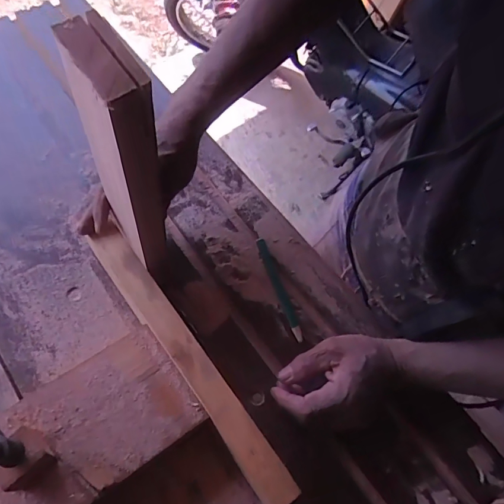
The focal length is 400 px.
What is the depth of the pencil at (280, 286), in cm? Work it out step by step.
Opposite edges: (259, 238), (302, 343)
Actual size parallel to the image plane ~ 14.4 cm
Size in the image = sqrt((302 - 259)**2 + (343 - 238)**2) = 113 px
Distance from the camera = focal length * actual size / size in the image = 400 * 14.4 / 113 = 51.0 cm
